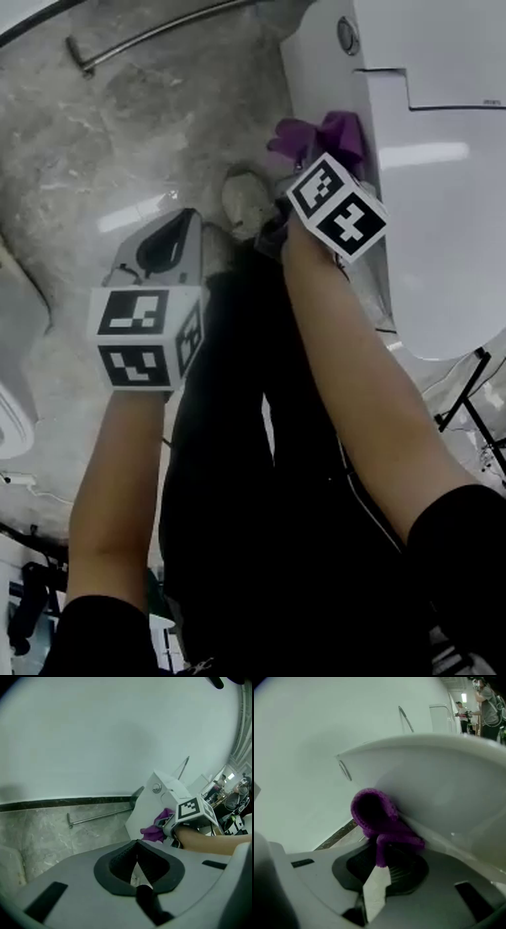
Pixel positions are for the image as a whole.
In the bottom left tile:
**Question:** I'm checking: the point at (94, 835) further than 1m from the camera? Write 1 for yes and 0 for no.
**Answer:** 0

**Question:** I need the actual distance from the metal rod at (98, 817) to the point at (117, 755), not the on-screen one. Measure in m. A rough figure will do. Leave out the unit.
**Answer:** 0.51

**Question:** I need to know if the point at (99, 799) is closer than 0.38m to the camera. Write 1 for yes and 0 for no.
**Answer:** 0

